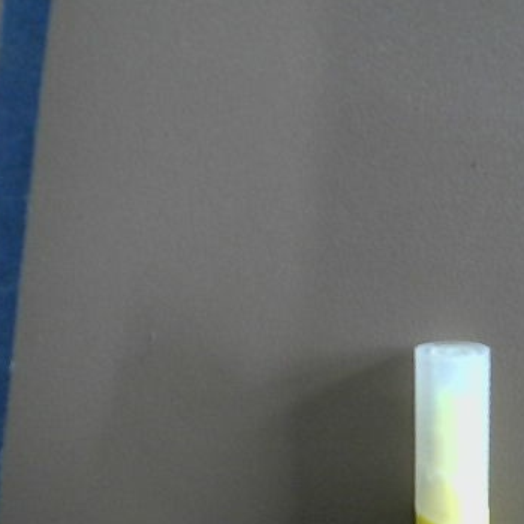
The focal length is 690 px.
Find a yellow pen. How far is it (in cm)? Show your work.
Position in the image: (449, 367)
Edges: (415, 492), (487, 492)
Span in the image = 487 - 415 = 72 px
True span ~ 1.5 cm
Distance = focal length * true span / span in the image = 690 * 1.5 / 72 = 14.4 cm
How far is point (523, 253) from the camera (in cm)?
14.8
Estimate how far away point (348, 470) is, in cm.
15.3
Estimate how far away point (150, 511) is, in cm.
15.4
